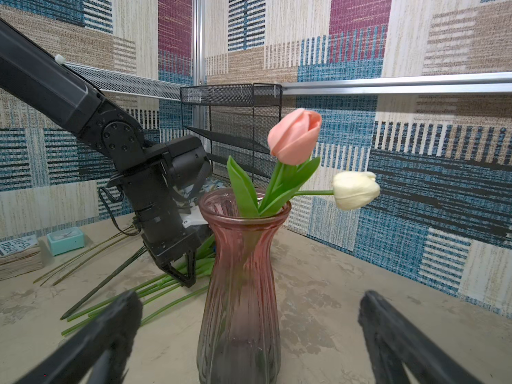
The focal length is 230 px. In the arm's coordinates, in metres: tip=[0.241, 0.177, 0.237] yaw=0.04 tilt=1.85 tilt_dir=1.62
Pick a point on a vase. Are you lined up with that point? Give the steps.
Vase: at (238, 355)
Going straight down, the gripper lands: below the image
Gap right in the image ≈ 0.000 m
Gap up in the image ≈ 0.130 m
Image right, in the arm's axes = (cos(yaw), sin(yaw)) = (cos(0.04), sin(0.04)) = (0.999, 0.040)
Image up, in the arm's axes = (-sin(yaw), cos(yaw)) = (-0.040, 0.999)
Move = gap right × image right + gap up × image up = 0.000 × (0.999, 0.040) + 0.130 × (-0.040, 0.999) = (-0.005, 0.130) m
New position = tip + move = (0.241, 0.177) + (-0.005, 0.130) = (0.236, 0.307) m
Distance to move = √((-0.005)² + 0.130²) = 0.130 m
Lined up (within 0.02 m)? 0.130 ≥ 0.02, so no
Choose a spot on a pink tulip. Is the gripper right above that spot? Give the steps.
Pink tulip: at (293, 134)
Going straight down, the gripper lands: below the image
Gap right in the image ≈ 0.029 m
Gap up in the image ≈ 0.082 m
Image right, in the arm's axes = (cos(yaw), sin(yaw)) = (cos(0.04), sin(0.04)) = (0.999, 0.040)
Image up, in the arm's axes = (-sin(yaw), cos(yaw)) = (-0.040, 0.999)
Move = gap right × image right + gap up × image up = 0.029 × (0.999, 0.040) + 0.082 × (-0.040, 0.999) = (0.026, 0.083) m
New position = tip + move = (0.241, 0.177) + (0.026, 0.083) = (0.267, 0.260) m
Distance to move = √(0.026² + 0.083²) = 0.087 m
Lined up (within 0.02 m)? 0.087 ≥ 0.02, so no
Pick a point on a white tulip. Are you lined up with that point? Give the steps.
White tulip: at (355, 186)
Going straight down, the gripper lands: below the image
Gap right in the image ≈ 0.100 m
Gap up in the image ≈ 0.127 m
Image right, in the arm's axes = (cos(yaw), sin(yaw)) = (cos(0.04), sin(0.04)) = (0.999, 0.040)
Image up, in the arm's axes = (-sin(yaw), cos(yaw)) = (-0.040, 0.999)
Move = gap right × image right + gap up × image up = 0.100 × (0.999, 0.040) + 0.127 × (-0.040, 0.999) = (0.095, 0.131) m
New position = tip + move = (0.241, 0.177) + (0.095, 0.131) = (0.336, 0.308) m
Distance to move = √(0.095² + 0.131²) = 0.162 m
Lined up (within 0.02 m)? 0.162 ≥ 0.02, so no
